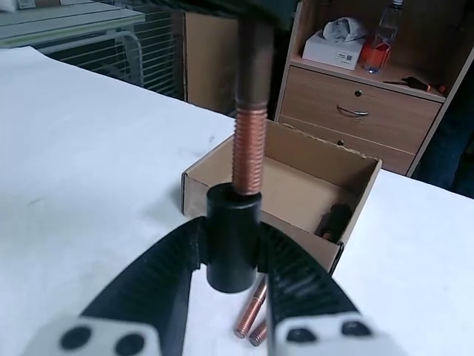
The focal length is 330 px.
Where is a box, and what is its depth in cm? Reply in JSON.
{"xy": [343, 55], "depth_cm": 112.3}
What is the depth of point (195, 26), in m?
1.115
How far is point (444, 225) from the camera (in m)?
0.367
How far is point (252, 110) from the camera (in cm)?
10.9
